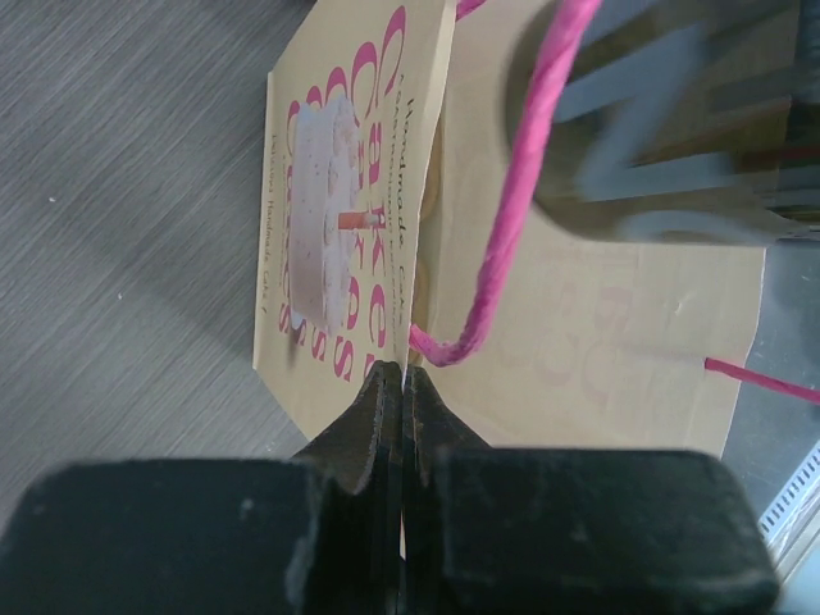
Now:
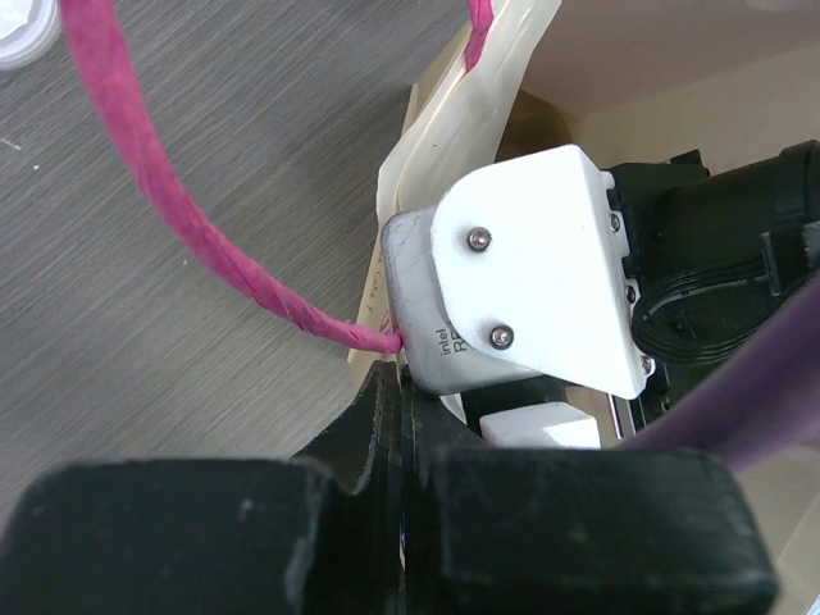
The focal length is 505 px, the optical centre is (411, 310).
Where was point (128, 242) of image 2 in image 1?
[59, 284]
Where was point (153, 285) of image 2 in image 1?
[90, 322]
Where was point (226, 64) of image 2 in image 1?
[135, 98]
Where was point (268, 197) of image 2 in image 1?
[195, 224]
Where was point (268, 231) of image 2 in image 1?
[200, 256]
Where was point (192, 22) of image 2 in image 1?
[95, 60]
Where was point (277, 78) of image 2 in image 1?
[189, 107]
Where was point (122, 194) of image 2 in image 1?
[45, 237]
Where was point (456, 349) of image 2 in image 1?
moved
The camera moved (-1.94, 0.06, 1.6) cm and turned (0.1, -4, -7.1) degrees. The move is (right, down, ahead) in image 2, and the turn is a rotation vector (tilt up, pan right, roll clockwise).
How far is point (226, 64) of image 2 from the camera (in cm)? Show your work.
Same point in image 1: (135, 98)
Lens distortion: small
With the camera's turn undone = (135, 98) rotated by (-0.1, 4, 7.1) degrees = (206, 77)
Shift in x = 206 - 226 = -20 px
Pixels from centre = 206 - 411 = -205 px
Depth = (focal length × move right - pixels from centre × move ahead) / shift = (505 × (-1.94) - (-205) × 1.6) / (-20) = (-979.7 - (-328)) / (-20) = -651.7 / (-20) = 32.6 cm
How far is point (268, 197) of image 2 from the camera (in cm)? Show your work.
Same point in image 1: (195, 224)
Lens distortion: small
With the camera's turn undone = (195, 224) rotated by (-0.1, 4, 7.1) degrees = (247, 204)
Shift in x = 247 - 268 = -21 px
Pixels from centre = 247 - 411 = -164 px
Depth = (focal length × move right - pixels from centre × move ahead) / shift = (505 × (-1.94) - (-164) × 1.6) / (-21) = (-979.7 - (-262.4)) / (-21) = -717.3 / (-21) = 34.2 cm
